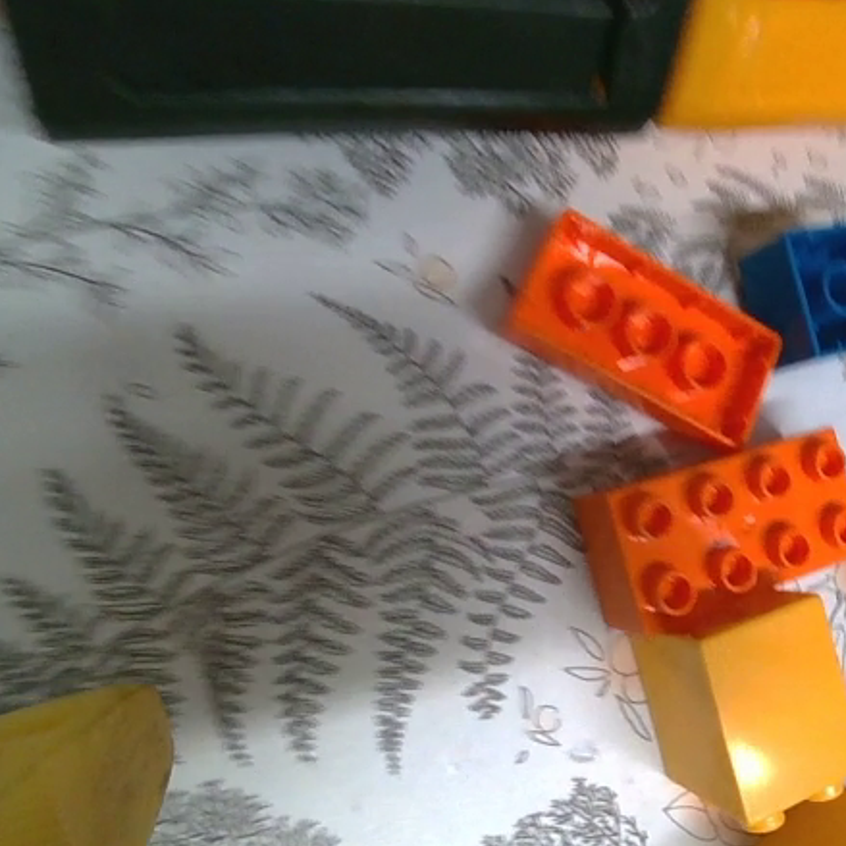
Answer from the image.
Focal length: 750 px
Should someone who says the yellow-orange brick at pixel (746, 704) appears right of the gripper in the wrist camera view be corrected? no
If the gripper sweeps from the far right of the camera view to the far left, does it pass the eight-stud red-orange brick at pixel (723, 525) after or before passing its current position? before
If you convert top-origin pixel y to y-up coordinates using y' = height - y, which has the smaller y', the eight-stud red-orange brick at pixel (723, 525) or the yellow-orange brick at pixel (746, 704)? the yellow-orange brick
